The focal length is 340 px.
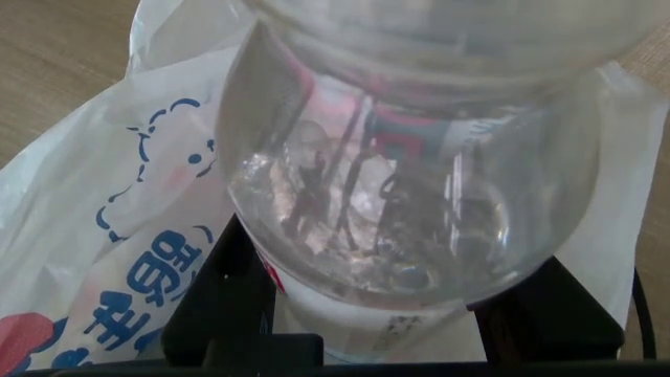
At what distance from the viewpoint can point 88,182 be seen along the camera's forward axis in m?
0.13

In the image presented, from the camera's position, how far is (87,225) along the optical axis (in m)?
0.13

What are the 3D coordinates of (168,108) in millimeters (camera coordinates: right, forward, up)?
(-73, 149, 34)

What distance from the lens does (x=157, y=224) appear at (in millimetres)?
159

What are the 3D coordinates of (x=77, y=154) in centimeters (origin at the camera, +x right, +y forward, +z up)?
(-9.7, 12.8, 1.2)

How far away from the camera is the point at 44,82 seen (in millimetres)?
231

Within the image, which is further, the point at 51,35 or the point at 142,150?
the point at 51,35

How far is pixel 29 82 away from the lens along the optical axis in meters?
0.23

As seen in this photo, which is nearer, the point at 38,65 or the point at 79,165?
the point at 79,165

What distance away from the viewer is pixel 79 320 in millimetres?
136

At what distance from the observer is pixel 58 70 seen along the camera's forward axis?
0.24m

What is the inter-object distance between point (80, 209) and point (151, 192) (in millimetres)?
25

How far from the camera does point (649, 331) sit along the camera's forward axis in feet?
0.62

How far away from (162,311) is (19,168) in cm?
8.2

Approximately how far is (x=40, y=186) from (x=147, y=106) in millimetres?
48

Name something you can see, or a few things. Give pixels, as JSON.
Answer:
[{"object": "clear plastic bottle", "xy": [408, 199]}]

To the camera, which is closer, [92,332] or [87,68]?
[92,332]

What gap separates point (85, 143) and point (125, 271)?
0.188 ft
